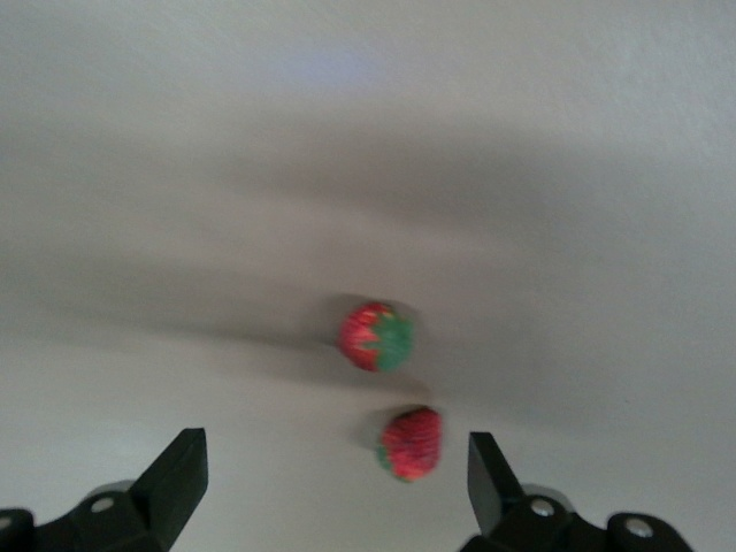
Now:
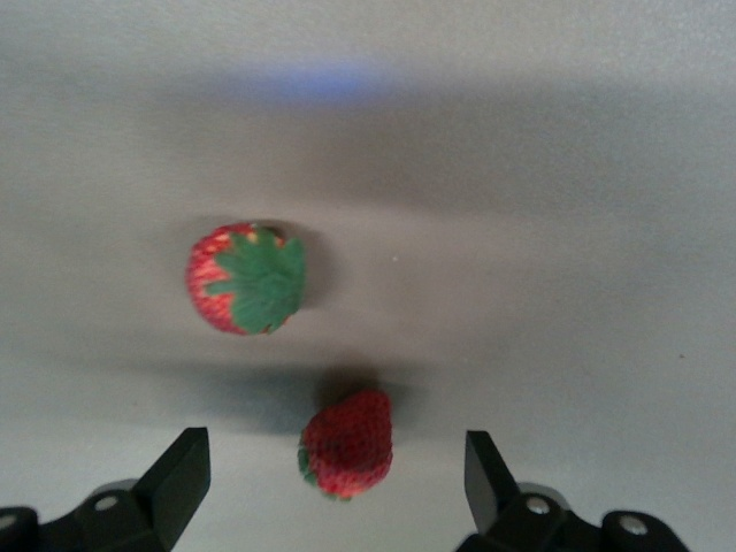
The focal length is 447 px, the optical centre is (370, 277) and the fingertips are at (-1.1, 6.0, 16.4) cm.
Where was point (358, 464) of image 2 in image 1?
[420, 457]
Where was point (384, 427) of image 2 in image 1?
[437, 434]
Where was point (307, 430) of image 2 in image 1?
[382, 435]
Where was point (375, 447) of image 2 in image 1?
[430, 447]
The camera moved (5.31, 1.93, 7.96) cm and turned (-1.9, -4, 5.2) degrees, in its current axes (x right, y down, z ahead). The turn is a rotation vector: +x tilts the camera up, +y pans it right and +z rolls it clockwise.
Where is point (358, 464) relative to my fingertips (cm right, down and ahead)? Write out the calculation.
In image 1: (420, 457)
Lens distortion: small
With the camera's turn undone = (420, 457) rotated by (1.9, 4, -5.2) degrees = (467, 435)
Disparity in x = 467 - 358 = 109 px
Pixels from centre = 467 - 370 = 97 px
Depth = (focal length * move right - pixels from centre * move ahead) / disparity = (447 * 5.31 - 97 * 7.96) / 109 = (2373.57 - 772.12) / 109 = 1601.45 / 109 = 14.7 cm
Right of the camera = (x - centre x) * depth / focal length = (358 - 370) * 14.7 / 447 = -0.4 cm
Down from the camera = (y - centre y) * depth / focal length = (464 - 277) * 14.7 / 447 = 6.1 cm
From the fingertips = (right, down, depth) - fingertips = (-0.4, 6.1, 14.7) - (-1.1, 6.0, 16.4) = (0.7, 0.1, -1.7) cm
Would the fingertips close on that exact spot? yes
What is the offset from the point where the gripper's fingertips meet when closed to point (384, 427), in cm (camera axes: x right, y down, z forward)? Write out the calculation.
In image 1: (437, 434)
Lens distortion: small
With the camera's turn undone = (437, 434) rotated by (1.9, 4, -5.2) degrees = (482, 411)
Disparity in x = 482 - 384 = 98 px
Pixels from centre = 482 - 370 = 112 px
Depth = (focal length * move right - pixels from centre * move ahead) / disparity = (447 * 5.31 - 112 * 7.96) / 98 = (2373.57 - 891.52) / 98 = 1482.05 / 98 = 15.1 cm
Right of the camera = (x - centre x) * depth / focal length = (384 - 370) * 15.1 / 447 = 0.5 cm
Down from the camera = (y - centre y) * depth / focal length = (427 - 277) * 15.1 / 447 = 5.1 cm
From the fingertips = (right, down, depth) - fingertips = (0.5, 5.1, 15.1) - (-1.1, 6.0, 16.4) = (1.6, -0.9, -1.3) cm
Would the fingertips close on that exact spot? maybe
